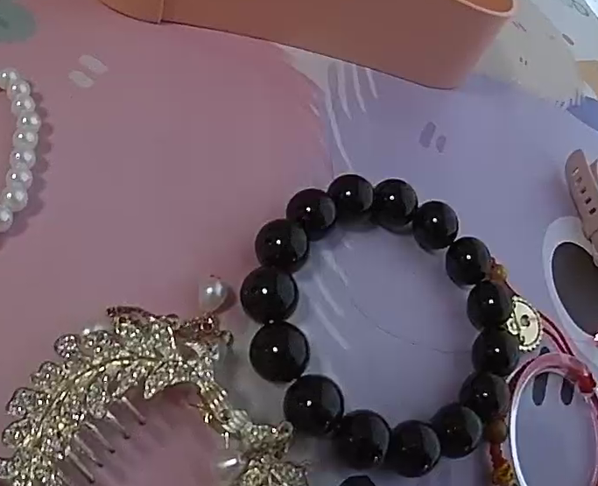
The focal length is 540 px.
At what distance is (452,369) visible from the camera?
0.524ft

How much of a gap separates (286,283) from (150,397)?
0.150 feet

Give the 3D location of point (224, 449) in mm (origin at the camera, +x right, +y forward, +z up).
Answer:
(-17, 125, -51)

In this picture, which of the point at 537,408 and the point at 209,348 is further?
the point at 537,408

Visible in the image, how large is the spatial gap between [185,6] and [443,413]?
0.548 ft

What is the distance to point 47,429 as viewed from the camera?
110 mm

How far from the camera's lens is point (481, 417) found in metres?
0.146

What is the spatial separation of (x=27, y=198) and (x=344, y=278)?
0.096 m

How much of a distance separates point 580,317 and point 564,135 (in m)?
0.106

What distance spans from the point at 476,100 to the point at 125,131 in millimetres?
160

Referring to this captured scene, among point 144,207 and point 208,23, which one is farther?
point 208,23

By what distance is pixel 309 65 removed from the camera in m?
0.208

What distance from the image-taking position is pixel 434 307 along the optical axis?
0.552ft

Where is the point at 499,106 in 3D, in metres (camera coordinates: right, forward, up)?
(0.099, 0.242, 0.067)

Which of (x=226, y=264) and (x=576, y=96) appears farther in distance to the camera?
(x=576, y=96)

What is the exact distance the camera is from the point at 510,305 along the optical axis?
0.167 meters

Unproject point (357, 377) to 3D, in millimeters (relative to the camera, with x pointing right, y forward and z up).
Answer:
(17, 147, -37)

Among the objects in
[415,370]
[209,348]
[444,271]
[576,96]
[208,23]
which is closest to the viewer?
[209,348]

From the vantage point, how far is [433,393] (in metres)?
0.153

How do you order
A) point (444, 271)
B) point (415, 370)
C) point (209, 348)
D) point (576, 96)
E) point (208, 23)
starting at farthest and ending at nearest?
point (576, 96) → point (208, 23) → point (444, 271) → point (415, 370) → point (209, 348)

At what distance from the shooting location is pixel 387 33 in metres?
0.204

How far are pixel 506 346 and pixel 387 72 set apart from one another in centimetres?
12.3

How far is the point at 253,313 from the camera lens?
0.454ft
